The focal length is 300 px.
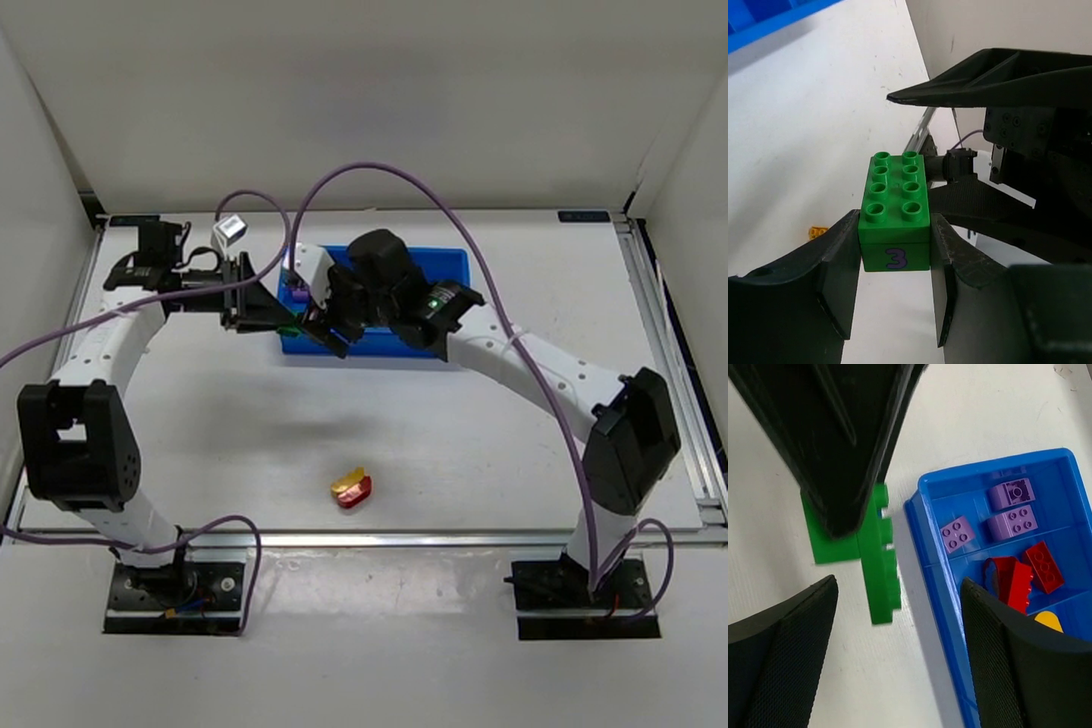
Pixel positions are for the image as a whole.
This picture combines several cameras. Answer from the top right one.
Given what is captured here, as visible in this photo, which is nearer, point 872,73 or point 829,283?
point 829,283

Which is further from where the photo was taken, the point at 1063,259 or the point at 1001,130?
the point at 1001,130

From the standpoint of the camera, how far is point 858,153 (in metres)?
0.503

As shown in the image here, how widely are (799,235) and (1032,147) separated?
0.310m

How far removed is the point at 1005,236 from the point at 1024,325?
14.8cm

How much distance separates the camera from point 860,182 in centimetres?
50.5

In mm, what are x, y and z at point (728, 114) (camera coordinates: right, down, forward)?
(-187, -69, 303)

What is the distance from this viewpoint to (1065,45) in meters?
0.722

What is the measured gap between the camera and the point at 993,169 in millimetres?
224

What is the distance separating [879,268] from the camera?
0.466 ft

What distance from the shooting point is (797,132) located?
384mm

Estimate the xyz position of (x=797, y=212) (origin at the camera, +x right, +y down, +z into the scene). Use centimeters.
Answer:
(-14.5, 3.9, 38.0)

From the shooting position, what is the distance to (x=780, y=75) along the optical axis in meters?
0.362

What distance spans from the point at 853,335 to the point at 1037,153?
428 mm

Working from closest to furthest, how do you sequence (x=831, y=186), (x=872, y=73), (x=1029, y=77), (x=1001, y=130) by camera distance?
(x=1029, y=77) < (x=1001, y=130) < (x=831, y=186) < (x=872, y=73)

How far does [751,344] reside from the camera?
0.051 m

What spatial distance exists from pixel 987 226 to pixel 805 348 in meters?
0.129
